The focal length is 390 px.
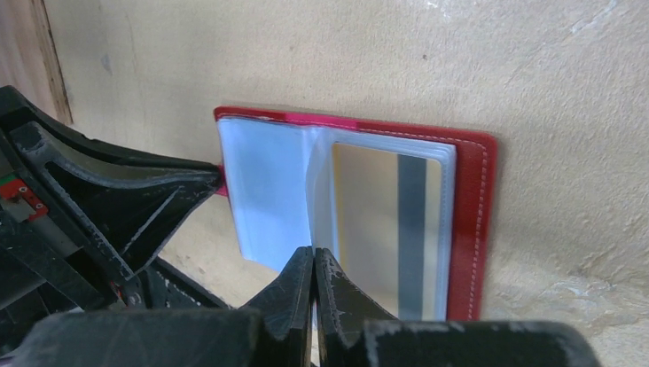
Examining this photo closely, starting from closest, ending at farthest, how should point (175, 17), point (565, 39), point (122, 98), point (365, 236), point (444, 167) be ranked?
point (565, 39) → point (444, 167) → point (365, 236) → point (175, 17) → point (122, 98)

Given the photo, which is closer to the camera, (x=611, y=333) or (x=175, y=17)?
(x=611, y=333)

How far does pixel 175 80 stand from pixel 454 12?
0.618 feet

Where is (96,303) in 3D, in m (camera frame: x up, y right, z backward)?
(-0.060, -0.113, -0.187)

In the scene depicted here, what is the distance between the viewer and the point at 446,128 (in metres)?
0.149

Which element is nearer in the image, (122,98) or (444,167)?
(444,167)

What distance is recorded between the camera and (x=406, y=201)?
168mm

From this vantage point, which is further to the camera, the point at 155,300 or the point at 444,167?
the point at 155,300

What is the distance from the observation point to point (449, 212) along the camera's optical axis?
0.515 ft

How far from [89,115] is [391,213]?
1.095 feet

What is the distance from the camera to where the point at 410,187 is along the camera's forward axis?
0.165 meters

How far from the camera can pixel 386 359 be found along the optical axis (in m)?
0.031

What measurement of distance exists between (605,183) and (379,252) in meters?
0.096

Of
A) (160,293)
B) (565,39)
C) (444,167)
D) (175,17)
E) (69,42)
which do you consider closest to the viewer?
(565,39)

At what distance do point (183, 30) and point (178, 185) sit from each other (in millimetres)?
95

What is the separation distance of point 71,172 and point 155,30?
140 mm

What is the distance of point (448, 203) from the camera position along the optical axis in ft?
0.512

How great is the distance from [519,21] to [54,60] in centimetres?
41.6

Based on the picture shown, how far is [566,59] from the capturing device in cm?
11.9

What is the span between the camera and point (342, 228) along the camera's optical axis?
197 millimetres

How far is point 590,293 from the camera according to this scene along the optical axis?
13.5cm

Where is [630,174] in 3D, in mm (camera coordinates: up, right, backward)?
(3, 94, -117)

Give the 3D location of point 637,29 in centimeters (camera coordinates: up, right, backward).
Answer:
(4.2, 8.6, -10.7)
